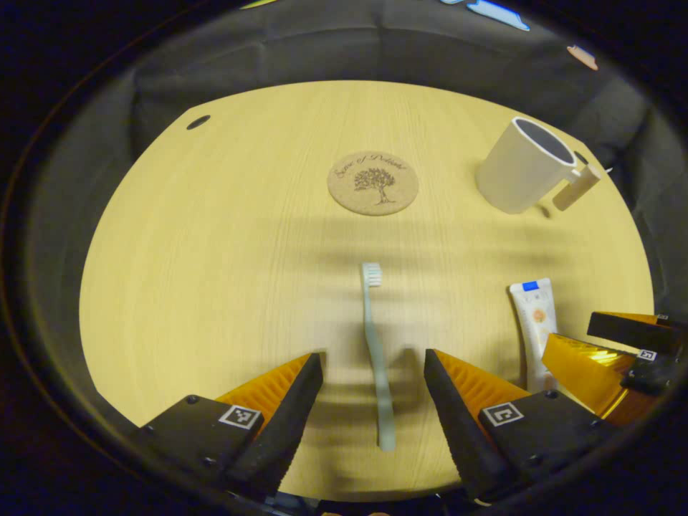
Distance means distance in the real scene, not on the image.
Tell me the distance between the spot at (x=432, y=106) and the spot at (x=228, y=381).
50.4 cm.
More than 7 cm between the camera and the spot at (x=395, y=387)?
Yes.
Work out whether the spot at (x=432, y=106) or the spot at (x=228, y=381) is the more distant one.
The spot at (x=432, y=106).
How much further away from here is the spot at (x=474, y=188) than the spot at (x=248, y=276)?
3.1 cm.
